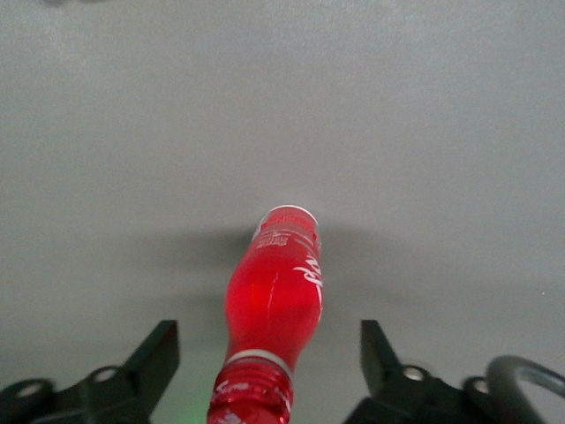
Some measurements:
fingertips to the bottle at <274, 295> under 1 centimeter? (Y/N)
N
